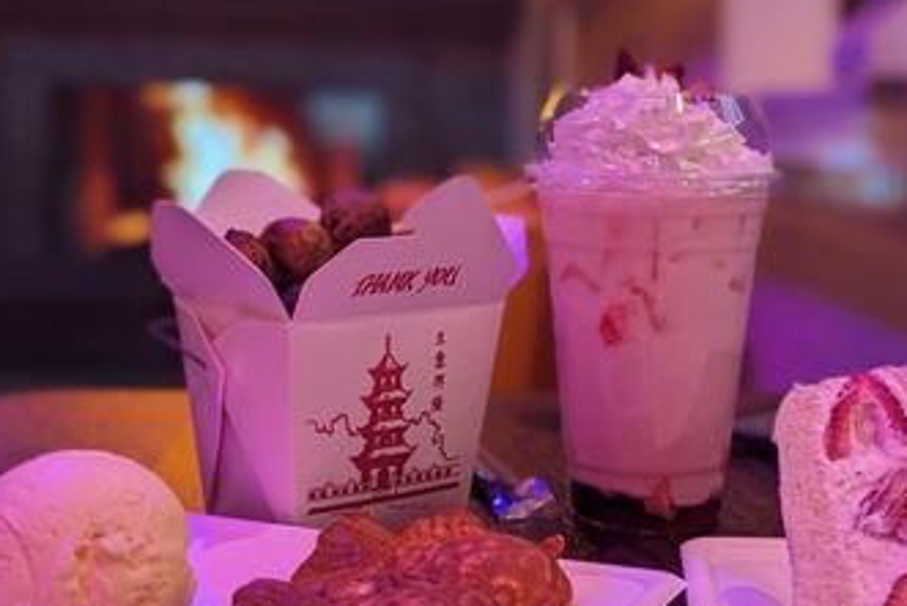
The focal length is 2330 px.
<question>How far would I have to move to get from the scoop of vanilla ice cream at [69, 566] to the pink drink in cup at [648, 294] in a straight line?</question>
<answer>23.7 cm or so.</answer>
<question>How far off is the scoop of vanilla ice cream from whoever took this picture?</question>
<answer>It's roughly 66.0 cm from the lens.</answer>
<question>How much more distant than the spot at [875, 407] is the spot at [595, 382]?</question>
<answer>11.7 cm.</answer>
<question>As seen in the photo, which lies farther from the camera: the spot at [826, 585] or the white takeout box at [335, 355]?</question>
<answer>It would be the white takeout box at [335, 355].</answer>
<question>How far is the pink drink in cup from where the picture was taken?</question>
<answer>Approximately 81.3 cm.</answer>
